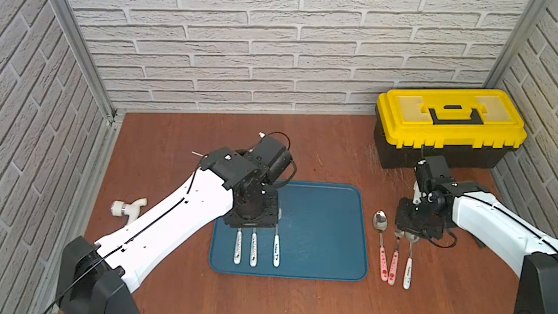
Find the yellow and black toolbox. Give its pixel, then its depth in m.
(414, 129), 0.977 m
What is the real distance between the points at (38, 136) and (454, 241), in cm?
93.8
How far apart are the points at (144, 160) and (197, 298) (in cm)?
44.4
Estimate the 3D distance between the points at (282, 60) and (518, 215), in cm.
78.7
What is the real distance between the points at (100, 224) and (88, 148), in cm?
28.7
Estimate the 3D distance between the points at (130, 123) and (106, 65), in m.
0.192
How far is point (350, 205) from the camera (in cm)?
101.5
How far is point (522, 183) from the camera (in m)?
1.027
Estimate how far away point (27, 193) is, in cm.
85.6
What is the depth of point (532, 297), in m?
0.461
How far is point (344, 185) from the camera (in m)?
1.067
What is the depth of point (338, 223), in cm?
98.0
